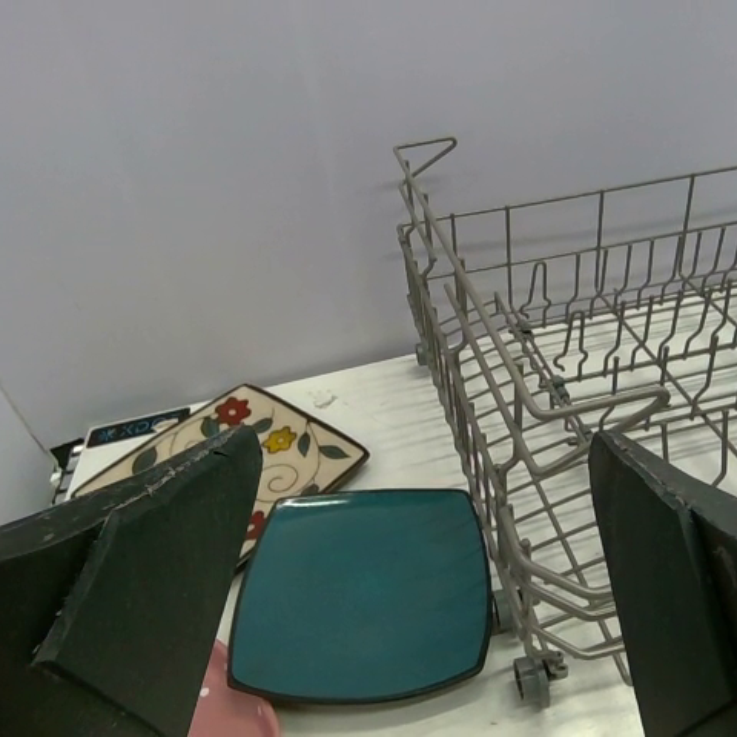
Would you be wrong to say the pink plate at pixel x=228, y=713 is in neither the centre nor the right of the picture?

no

Stitching this image onto the right end of a panorama, would the pink plate at pixel x=228, y=713 sit nearer the stitch line than the far edge?

yes

